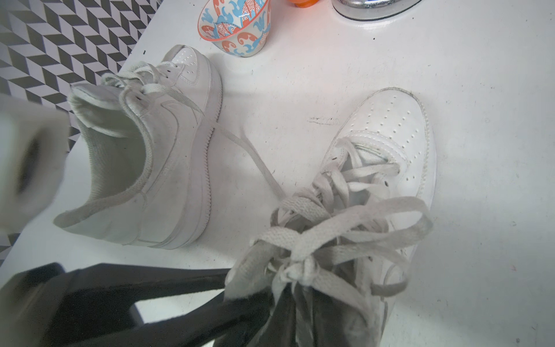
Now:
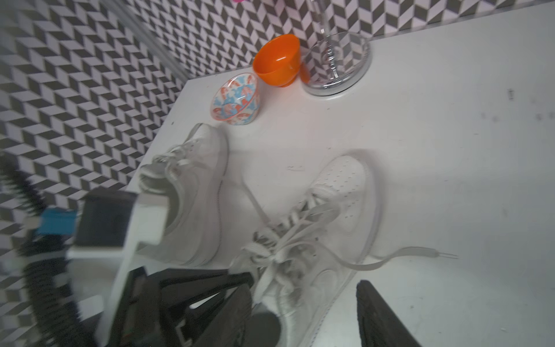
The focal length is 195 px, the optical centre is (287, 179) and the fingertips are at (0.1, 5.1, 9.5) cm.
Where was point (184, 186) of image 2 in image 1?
[154, 128]
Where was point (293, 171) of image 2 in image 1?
[318, 125]
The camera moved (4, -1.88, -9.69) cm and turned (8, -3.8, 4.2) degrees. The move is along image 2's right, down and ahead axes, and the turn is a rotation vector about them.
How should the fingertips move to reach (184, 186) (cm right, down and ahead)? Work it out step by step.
Same point in image 1: (154, 128)
Lens distortion: small, but non-square pixels can throw off triangulation
Depth: about 30.2 cm
Right of the camera = (x - centre x) * depth / focal length = (184 - 287) * 30.2 / 195 = -16.0 cm
Down from the camera = (y - centre y) * depth / focal length = (186 - 179) * 30.2 / 195 = 1.1 cm
From the fingertips = (right, down, depth) - fingertips = (-16.0, 1.1, 30.2) - (0.1, 5.1, 9.5) = (-16.1, -4.0, 20.7) cm
Is that point where the fingertips would close? no
